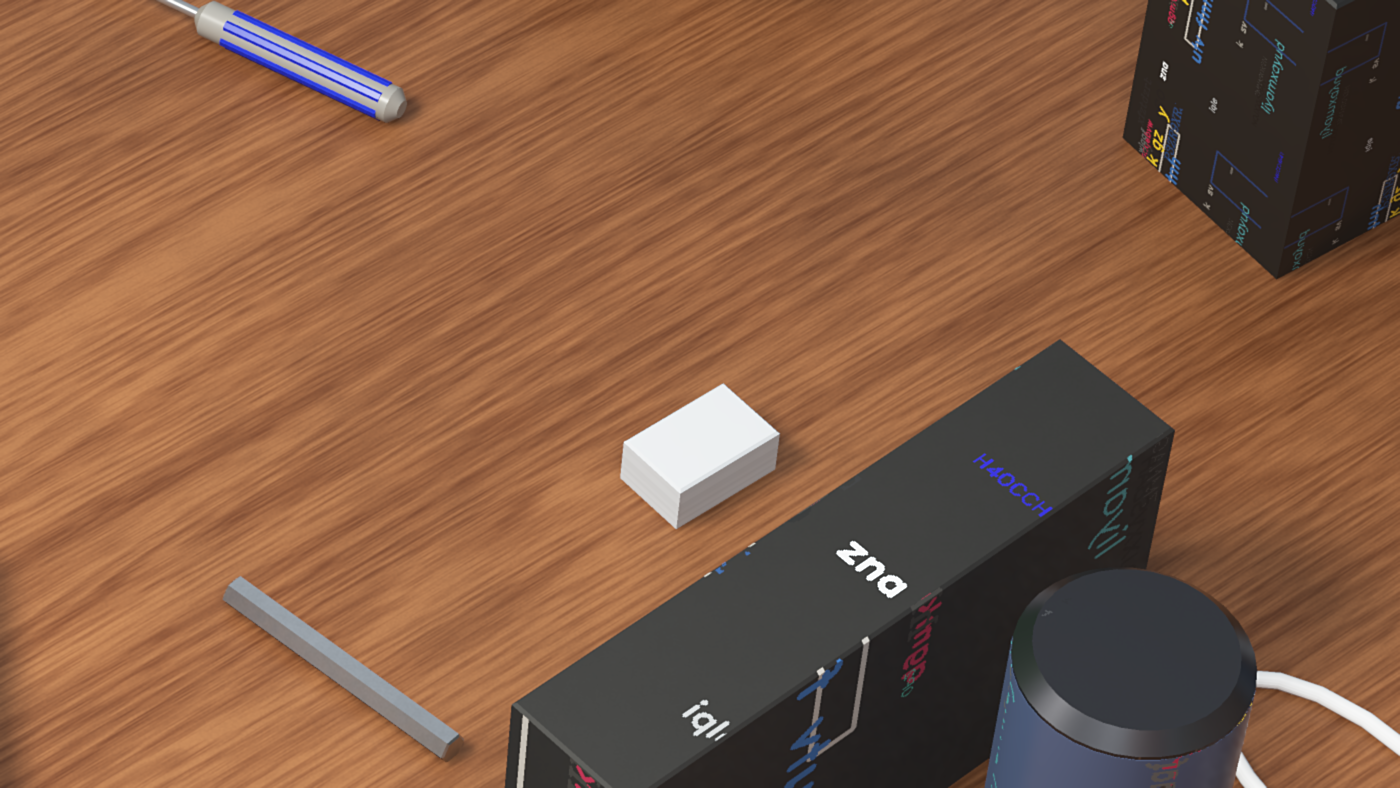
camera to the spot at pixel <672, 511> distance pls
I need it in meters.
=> 1.37m
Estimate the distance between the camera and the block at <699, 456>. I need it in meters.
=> 1.37m
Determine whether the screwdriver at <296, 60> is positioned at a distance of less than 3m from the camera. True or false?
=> true
